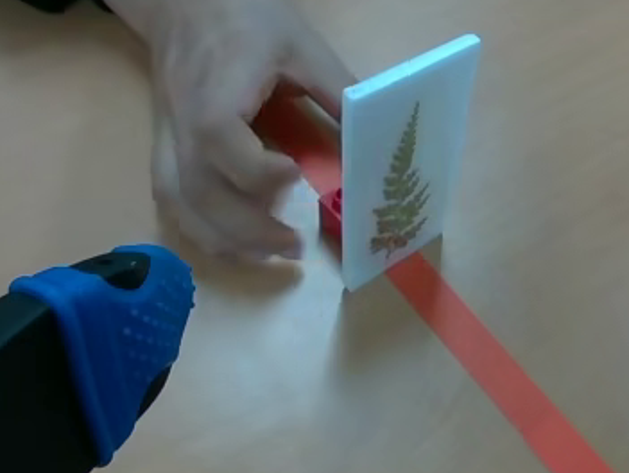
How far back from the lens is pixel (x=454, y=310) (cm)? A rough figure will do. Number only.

30

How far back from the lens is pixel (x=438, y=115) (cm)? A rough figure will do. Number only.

24

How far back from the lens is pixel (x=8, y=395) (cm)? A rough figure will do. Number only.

8

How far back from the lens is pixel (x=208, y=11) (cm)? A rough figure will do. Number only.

31

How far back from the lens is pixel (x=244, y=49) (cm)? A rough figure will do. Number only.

29

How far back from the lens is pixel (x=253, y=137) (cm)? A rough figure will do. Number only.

29

